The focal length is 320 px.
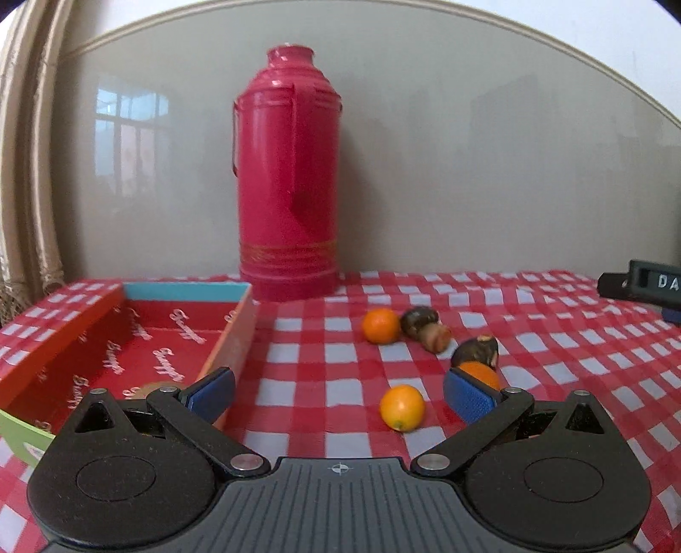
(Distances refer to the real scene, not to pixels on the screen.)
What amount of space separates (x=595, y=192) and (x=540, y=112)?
24.4cm

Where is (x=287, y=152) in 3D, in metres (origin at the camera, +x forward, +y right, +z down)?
(0.358, -0.065, -0.173)

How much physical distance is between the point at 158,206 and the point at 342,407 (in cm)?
51.9

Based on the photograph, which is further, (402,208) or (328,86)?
(402,208)

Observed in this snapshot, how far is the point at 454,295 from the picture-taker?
1.422 ft

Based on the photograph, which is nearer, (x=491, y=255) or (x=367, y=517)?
(x=367, y=517)

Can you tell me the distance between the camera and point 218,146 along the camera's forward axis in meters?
0.497

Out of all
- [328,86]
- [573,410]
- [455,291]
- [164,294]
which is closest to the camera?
[573,410]

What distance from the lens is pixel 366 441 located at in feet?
0.678

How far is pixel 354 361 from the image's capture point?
30.4 cm

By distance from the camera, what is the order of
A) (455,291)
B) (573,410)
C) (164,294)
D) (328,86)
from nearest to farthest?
(573,410)
(164,294)
(328,86)
(455,291)

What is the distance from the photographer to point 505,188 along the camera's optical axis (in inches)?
21.48

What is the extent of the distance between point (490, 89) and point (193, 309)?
0.638 meters

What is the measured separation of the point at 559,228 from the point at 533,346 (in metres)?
0.423

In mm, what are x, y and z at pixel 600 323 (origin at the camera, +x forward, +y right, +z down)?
(359, 393, 44)

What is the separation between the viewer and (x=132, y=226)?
53.1 cm

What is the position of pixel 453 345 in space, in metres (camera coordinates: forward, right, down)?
(0.328, 0.123, 0.056)

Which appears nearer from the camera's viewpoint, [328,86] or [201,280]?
[328,86]

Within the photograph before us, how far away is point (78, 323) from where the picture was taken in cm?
23.5

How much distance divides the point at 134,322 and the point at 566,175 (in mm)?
838

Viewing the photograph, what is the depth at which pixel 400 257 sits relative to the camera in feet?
1.909

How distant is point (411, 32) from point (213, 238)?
21.59 inches

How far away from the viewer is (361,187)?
0.537 metres
